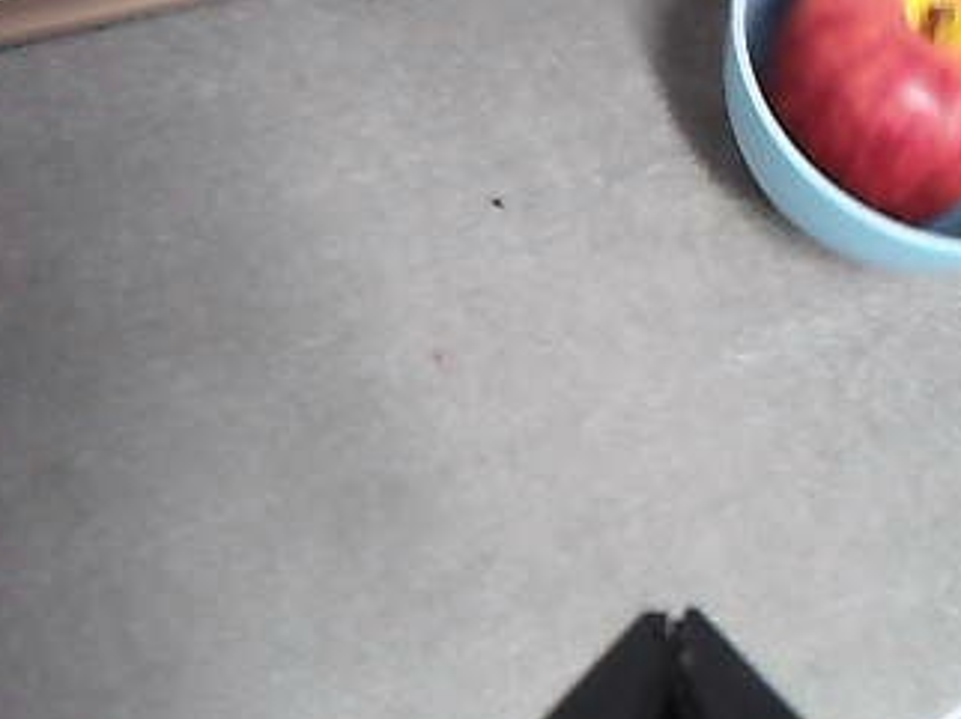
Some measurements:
### After the wrist spins the camera 180 degrees about its viewing axis, where does the apple appear, left or right?
left

### Does the apple fall inside the right half of the frame?
yes

